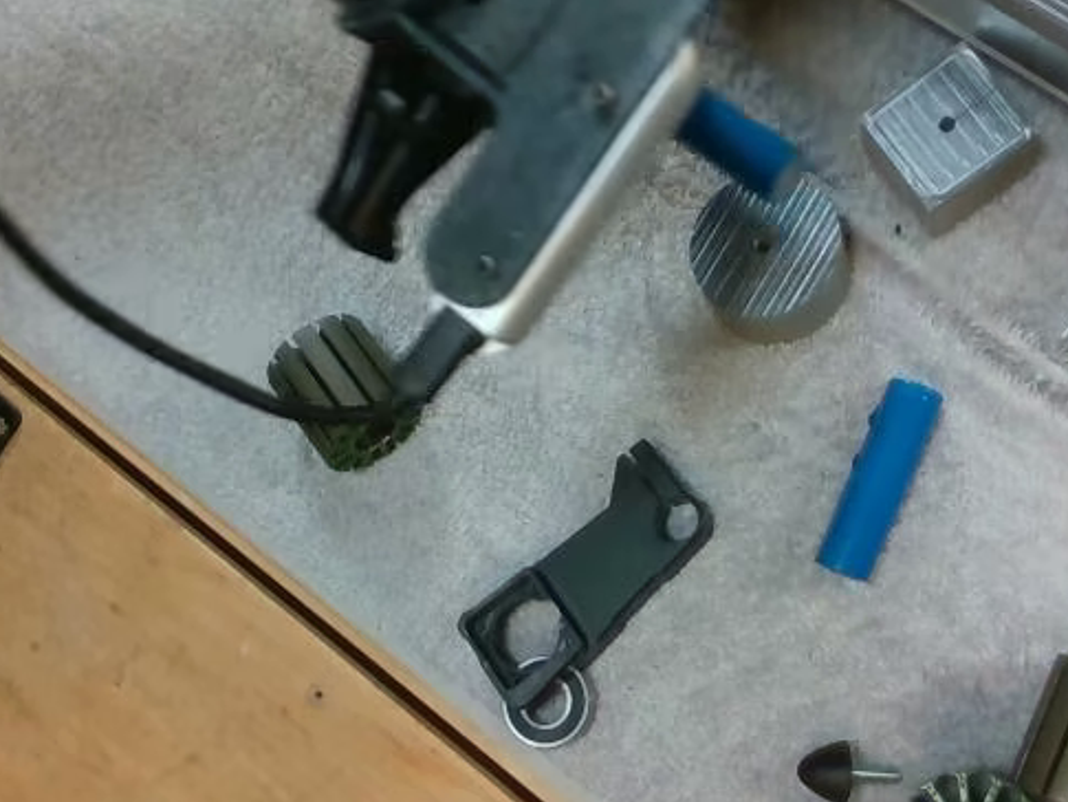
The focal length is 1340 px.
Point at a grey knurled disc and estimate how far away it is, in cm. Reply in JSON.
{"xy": [771, 269], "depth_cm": 43.1}
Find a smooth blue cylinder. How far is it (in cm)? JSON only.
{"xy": [903, 419], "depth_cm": 42.6}
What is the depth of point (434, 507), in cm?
48.6
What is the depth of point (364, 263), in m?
0.510
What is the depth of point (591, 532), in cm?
45.4
